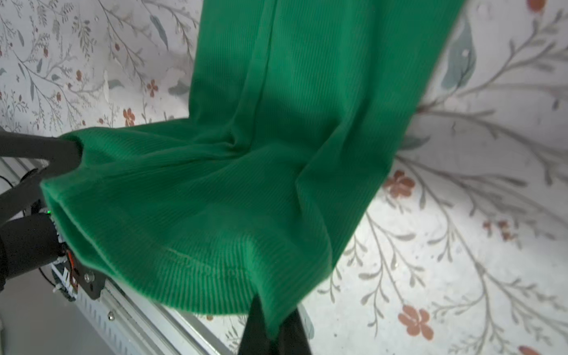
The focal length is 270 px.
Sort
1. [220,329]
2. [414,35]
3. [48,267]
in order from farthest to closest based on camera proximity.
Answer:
1. [48,267]
2. [220,329]
3. [414,35]

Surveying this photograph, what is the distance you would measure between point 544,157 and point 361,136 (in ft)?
0.255

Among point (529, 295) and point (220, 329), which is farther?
point (220, 329)

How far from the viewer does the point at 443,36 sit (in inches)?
5.06

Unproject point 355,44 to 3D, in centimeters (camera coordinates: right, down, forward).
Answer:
(3.7, -6.5, 13.9)

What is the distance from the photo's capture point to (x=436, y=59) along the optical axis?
0.132m

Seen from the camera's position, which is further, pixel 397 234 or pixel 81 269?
pixel 81 269

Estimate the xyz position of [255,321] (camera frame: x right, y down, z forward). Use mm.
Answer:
(-8, 38, 81)

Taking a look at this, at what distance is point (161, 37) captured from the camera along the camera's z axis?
0.219 m

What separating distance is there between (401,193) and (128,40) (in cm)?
26.1

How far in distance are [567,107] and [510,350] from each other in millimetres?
110

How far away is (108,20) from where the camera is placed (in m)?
0.249

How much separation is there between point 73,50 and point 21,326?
52.9 cm

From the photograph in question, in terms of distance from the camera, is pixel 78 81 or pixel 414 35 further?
pixel 78 81

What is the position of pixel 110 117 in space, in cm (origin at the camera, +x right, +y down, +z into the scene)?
(-18.2, -5.9, 27.5)

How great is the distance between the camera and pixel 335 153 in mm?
152

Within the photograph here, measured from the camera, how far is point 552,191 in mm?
124

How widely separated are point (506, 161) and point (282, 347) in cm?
12.7

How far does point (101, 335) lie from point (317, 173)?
374 millimetres

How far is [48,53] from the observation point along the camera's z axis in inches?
12.39

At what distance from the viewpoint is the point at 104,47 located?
260 mm

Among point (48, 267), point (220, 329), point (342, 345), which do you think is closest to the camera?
point (342, 345)

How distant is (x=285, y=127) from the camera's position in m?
0.169
